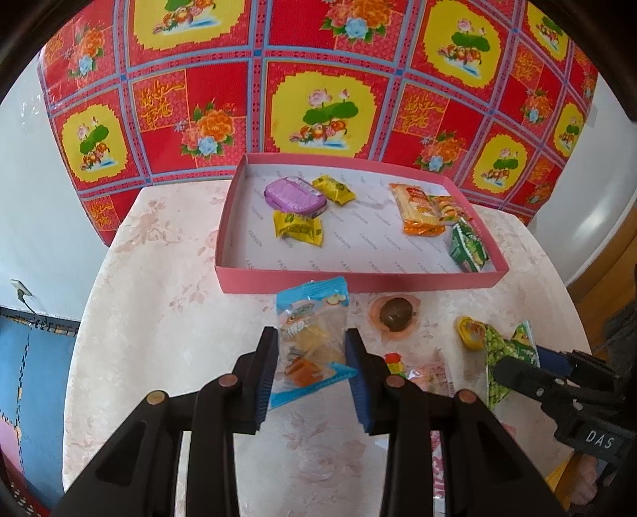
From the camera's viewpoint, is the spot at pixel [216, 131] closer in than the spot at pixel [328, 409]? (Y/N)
N

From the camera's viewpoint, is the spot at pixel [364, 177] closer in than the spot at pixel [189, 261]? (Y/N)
N

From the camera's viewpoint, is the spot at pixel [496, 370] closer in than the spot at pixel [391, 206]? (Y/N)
Y

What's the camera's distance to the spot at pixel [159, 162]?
approx. 23.6 cm

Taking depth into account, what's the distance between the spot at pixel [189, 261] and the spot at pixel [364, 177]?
approx. 23.0 cm

